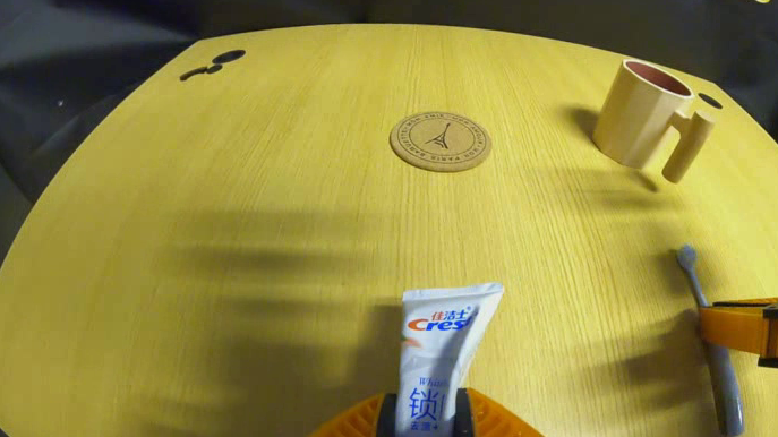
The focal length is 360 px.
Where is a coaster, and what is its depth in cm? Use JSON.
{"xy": [437, 138], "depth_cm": 32.7}
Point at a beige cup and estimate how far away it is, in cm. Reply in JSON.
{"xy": [649, 108], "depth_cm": 26.7}
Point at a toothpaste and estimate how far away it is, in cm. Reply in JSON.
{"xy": [447, 314], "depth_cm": 13.8}
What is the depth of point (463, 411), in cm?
11.4
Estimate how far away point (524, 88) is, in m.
0.41
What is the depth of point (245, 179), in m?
0.28
